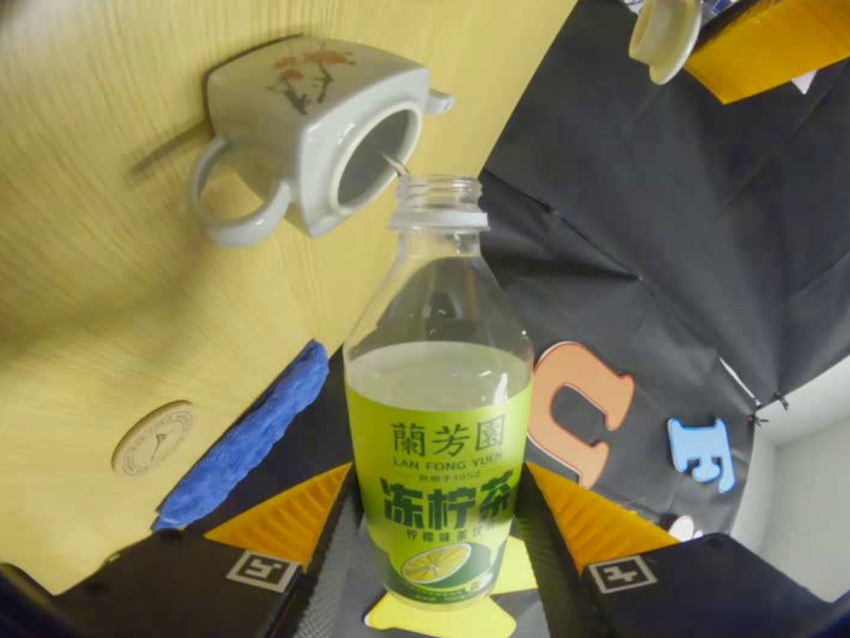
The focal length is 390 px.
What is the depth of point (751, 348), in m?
1.072
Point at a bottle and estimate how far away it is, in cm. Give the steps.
Location: (439, 351)
Opposite edges: (347, 392), (528, 392)
Size in the image = 528 − 347 = 181 px
True size ≈ 5.0 cm
Depth = focal length × true size / size in the image = 390 × 5.0 / 181 = 10.8 cm
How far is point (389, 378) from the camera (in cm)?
9.8
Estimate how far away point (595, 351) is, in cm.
87.2
